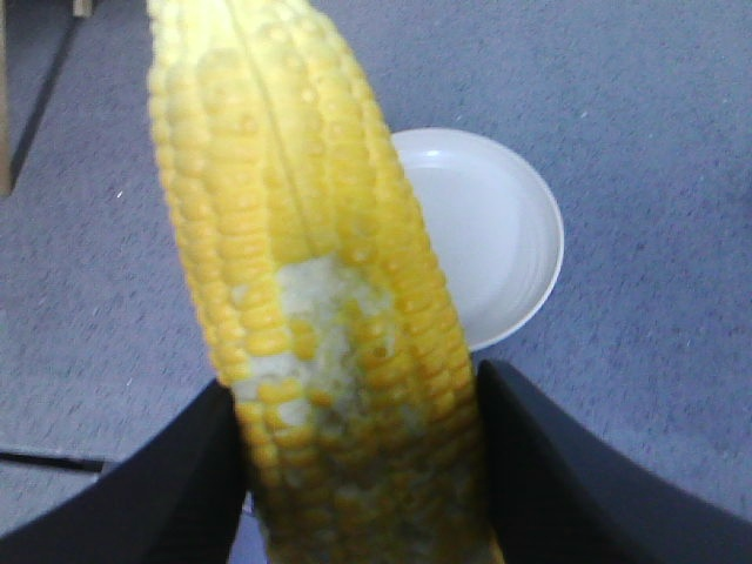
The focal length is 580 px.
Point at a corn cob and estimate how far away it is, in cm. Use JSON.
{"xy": [307, 270], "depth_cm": 9.3}
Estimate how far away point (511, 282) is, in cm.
42.6
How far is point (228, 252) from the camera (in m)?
0.093
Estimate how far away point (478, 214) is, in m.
0.462
